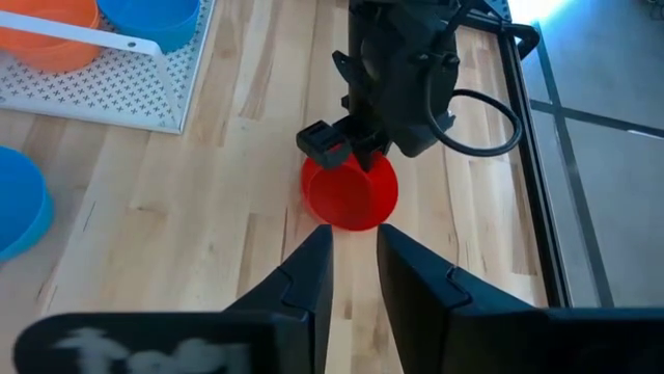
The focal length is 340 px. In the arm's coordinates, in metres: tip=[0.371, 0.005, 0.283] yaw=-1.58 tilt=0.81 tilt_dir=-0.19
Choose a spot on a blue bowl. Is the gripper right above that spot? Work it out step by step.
Blue bowl: pixel (26, 203)
Where the gripper would land: (290, 313)
Error right in the picture ≈ -0.274 m
Error up in the picture ≈ 0.098 m
Picture right, in the arm's axes = (cos(yaw), sin(yaw)) = (cos(-1.58), sin(-1.58)) = (-0.009, -1.000)
Picture up, in the arm's axes = (-sin(yaw), cos(yaw)) = (1.000, -0.009)
Move = error right * picture right + error up * picture up = -0.274 * (-0.009, -1.000) + 0.098 * (1.000, -0.009) = (0.100, 0.273) m
New position = tip + move = (0.371, 0.005) + (0.100, 0.273) = (0.471, 0.278) m
Length of the move = sqrt(0.100^2 + 0.273^2) = 0.291 m
Lined up (within 0.02 m)? 0.291 >= 0.02, so no
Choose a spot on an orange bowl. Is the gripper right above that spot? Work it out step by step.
Orange bowl: pixel (54, 55)
Where the gripper would land: (290, 313)
Error right in the picture ≈ -0.278 m
Error up in the picture ≈ 0.257 m
Picture right, in the arm's axes = (cos(yaw), sin(yaw)) = (cos(-1.58), sin(-1.58)) = (-0.009, -1.000)
Picture up, in the arm's axes = (-sin(yaw), cos(yaw)) = (1.000, -0.009)
Move = error right * picture right + error up * picture up = -0.278 * (-0.009, -1.000) + 0.257 * (1.000, -0.009) = (0.260, 0.276) m
New position = tip + move = (0.371, 0.005) + (0.260, 0.276) = (0.631, 0.281) m
Length of the move = sqrt(0.260^2 + 0.276^2) = 0.379 m
Lined up (within 0.02 m)? 0.379 >= 0.02, so no
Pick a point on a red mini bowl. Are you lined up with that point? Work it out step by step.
Red mini bowl: pixel (349, 195)
Where the gripper would land: (290, 313)
Error right in the picture ≈ 0.068 m
Error up in the picture ≈ 0.143 m
Picture right, in the arm's axes = (cos(yaw), sin(yaw)) = (cos(-1.58), sin(-1.58)) = (-0.009, -1.000)
Picture up, in the arm's axes = (-sin(yaw), cos(yaw)) = (1.000, -0.009)
Move = error right * picture right + error up * picture up = 0.068 * (-0.009, -1.000) + 0.143 * (1.000, -0.009) = (0.142, -0.069) m
New position = tip + move = (0.371, 0.005) + (0.142, -0.069) = (0.513, -0.064) m
Length of the move = sqrt(0.142^2 + (-0.069)^2) = 0.158 m
Lined up (within 0.02 m)? 0.158 >= 0.02, so no
